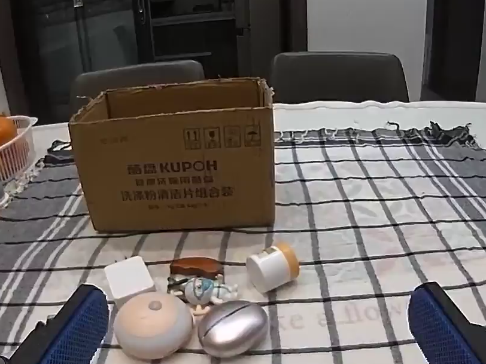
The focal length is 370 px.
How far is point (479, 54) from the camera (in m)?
2.607
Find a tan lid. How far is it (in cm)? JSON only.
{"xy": [289, 260], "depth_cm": 34.8}
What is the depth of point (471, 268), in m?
0.358
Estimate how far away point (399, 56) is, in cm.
162.0
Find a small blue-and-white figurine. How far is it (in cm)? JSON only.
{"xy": [206, 291], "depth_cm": 33.4}
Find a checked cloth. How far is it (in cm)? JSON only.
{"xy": [370, 247], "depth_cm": 40.6}
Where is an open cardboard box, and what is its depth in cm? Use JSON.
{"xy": [179, 164], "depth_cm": 39.9}
